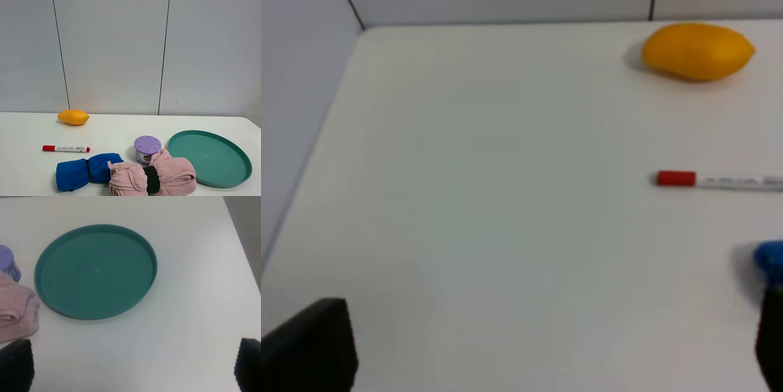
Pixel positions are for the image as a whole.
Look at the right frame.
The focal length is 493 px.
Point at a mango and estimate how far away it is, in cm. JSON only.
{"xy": [698, 49], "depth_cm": 54.7}
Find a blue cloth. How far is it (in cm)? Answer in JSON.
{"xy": [771, 257], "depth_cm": 44.8}
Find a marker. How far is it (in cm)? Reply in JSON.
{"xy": [718, 179], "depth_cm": 51.1}
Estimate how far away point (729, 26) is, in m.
0.626
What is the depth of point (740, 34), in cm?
62.1
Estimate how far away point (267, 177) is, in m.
0.515
